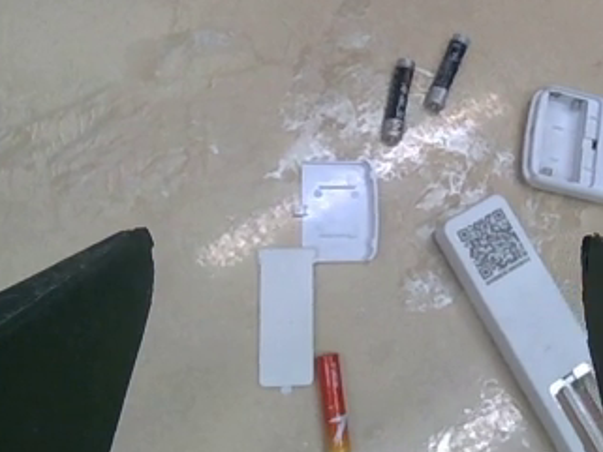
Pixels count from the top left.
Input: I need to line up with the QR label. How far sideways? Reply in plain English.
Output: Measured sideways from the fingers, the position of the QR label is 1.9 inches to the right.
Input: Say the depth of the QR label. Reply in plain English.
Output: From where the picture was taken, the QR label is about 13.4 inches away.
Input: What's the forward offset of the dark battery at 457,47 from the fingertips along the tool axis? Reply in plain English.
Output: The forward distance from the fingertips along the tool axis to the dark battery at 457,47 is 8.2 inches.
